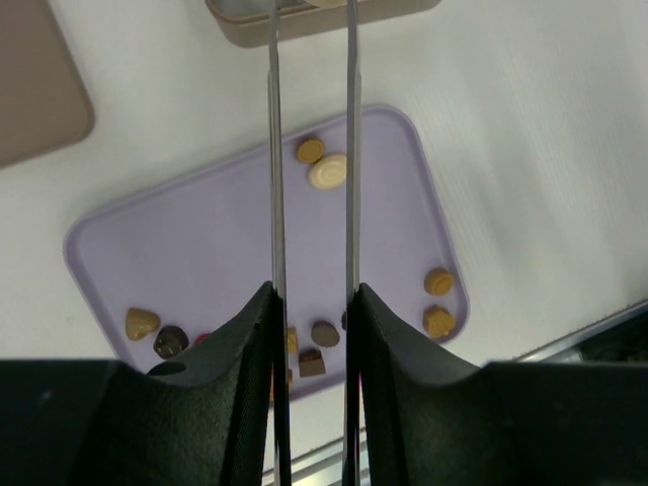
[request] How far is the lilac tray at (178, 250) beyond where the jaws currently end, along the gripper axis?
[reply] Approx. 13 centimeters.
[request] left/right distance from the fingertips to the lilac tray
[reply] Left: 12 centimeters.
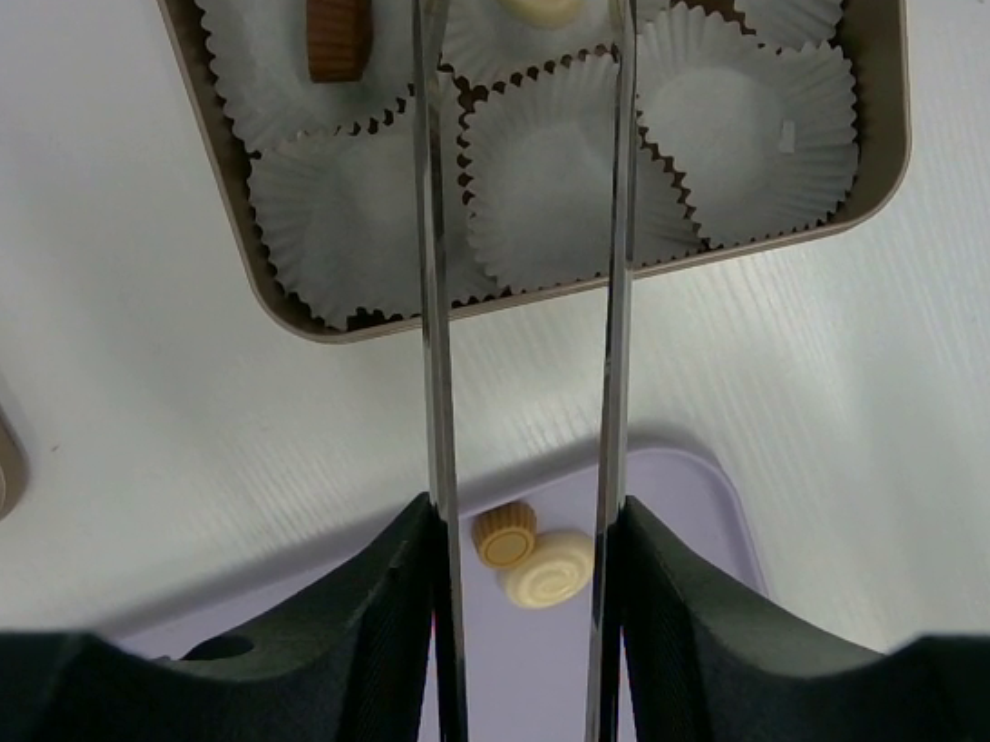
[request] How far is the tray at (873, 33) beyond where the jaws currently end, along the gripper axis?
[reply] Approx. 12 centimeters.
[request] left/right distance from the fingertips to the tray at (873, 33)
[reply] Right: 10 centimeters.
